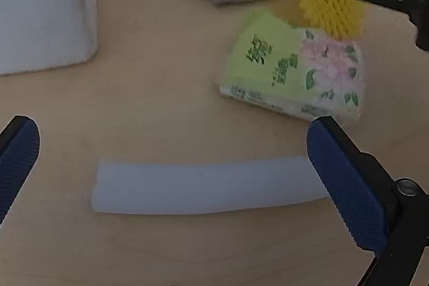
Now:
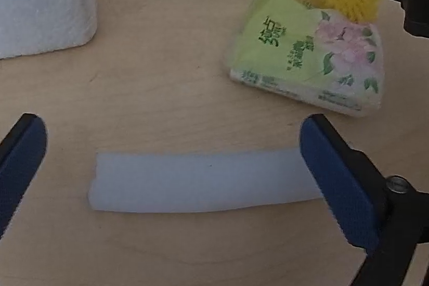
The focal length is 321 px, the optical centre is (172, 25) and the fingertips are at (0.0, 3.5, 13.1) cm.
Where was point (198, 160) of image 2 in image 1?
[191, 168]
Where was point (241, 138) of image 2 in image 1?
[230, 148]
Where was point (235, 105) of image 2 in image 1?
[225, 118]
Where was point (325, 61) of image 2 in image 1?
[308, 77]
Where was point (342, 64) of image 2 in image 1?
[325, 79]
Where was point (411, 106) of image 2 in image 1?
[392, 118]
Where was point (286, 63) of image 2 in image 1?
[270, 79]
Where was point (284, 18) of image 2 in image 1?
[270, 37]
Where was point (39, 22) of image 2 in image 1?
[45, 41]
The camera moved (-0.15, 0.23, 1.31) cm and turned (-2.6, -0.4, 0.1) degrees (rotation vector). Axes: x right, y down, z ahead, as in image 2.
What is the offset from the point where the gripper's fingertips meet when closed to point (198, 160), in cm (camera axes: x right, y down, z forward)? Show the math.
In image 1: (191, 168)
Lens distortion: too large to triangulate
Estimated depth ≈ 11.4 cm
Right of the camera ≈ 1.0 cm
Down from the camera ≈ 5.1 cm
From the fingertips = (right, down, depth) − fingertips = (1.0, 5.1, 11.4) − (0.0, 3.5, 13.1) = (1.0, 1.6, -1.7) cm
Between the fingers? maybe
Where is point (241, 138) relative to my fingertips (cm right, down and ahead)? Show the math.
In image 1: (230, 148)
Lens distortion: too large to triangulate
Estimated depth ≈ 12.7 cm
Right of the camera ≈ 2.9 cm
Down from the camera ≈ 4.7 cm
From the fingertips = (right, down, depth) − fingertips = (2.9, 4.7, 12.7) − (0.0, 3.5, 13.1) = (2.9, 1.2, -0.4) cm
Between the fingers? maybe
